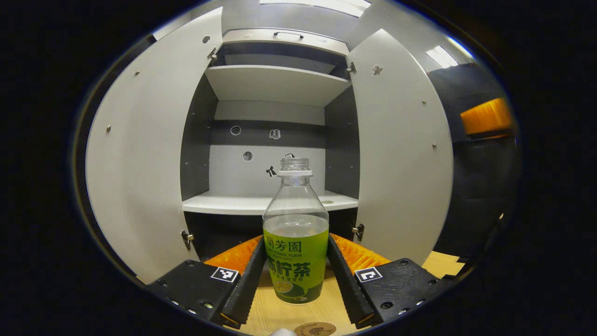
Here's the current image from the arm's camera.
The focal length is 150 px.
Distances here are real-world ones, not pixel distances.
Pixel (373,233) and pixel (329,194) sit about 9.8in from each other.
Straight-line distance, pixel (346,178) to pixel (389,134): 9.4in.
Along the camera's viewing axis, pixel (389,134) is 11.7in out.
